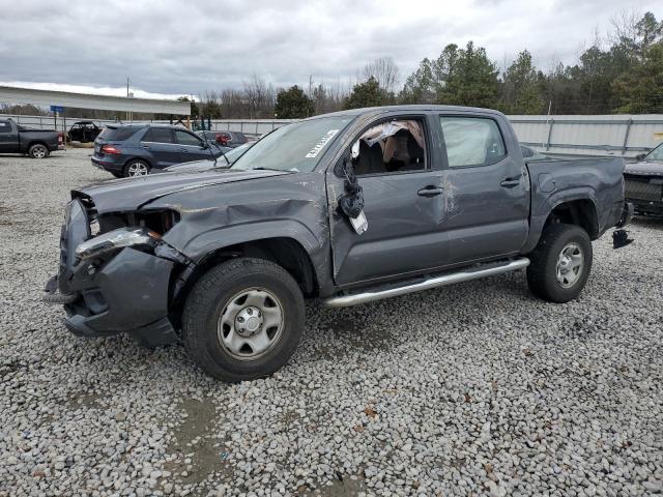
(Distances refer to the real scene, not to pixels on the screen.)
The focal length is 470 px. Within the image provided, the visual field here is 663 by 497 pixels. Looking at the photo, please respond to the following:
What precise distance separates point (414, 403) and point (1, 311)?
3749mm

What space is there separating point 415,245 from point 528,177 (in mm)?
1446

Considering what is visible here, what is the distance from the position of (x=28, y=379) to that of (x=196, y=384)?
3.71ft

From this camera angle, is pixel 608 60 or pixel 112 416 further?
pixel 608 60

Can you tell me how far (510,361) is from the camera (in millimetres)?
3592

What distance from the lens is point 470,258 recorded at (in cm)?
414

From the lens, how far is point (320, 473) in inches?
96.0

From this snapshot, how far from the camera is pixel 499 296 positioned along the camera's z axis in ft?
16.4

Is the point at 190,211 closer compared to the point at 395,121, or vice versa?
the point at 190,211

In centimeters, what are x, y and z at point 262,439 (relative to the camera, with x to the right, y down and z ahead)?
(-39, 108, 268)

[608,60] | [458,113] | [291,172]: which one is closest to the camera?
[291,172]

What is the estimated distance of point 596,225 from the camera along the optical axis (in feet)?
15.9

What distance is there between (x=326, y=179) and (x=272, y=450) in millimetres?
1800

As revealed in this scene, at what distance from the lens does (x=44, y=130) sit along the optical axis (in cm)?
2102

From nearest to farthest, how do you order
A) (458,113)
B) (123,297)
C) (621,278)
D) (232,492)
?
(232,492), (123,297), (458,113), (621,278)

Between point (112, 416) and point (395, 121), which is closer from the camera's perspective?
point (112, 416)

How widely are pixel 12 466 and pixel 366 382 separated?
2.06 m

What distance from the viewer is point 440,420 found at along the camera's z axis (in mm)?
2871

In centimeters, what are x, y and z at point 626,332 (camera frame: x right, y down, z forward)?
(256, 73, 412)

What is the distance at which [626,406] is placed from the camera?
304cm

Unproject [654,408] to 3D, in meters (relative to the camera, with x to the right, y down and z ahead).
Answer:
(2.05, 1.02, 3.02)

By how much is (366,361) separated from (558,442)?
1373 millimetres

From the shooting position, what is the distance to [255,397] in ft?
10.0
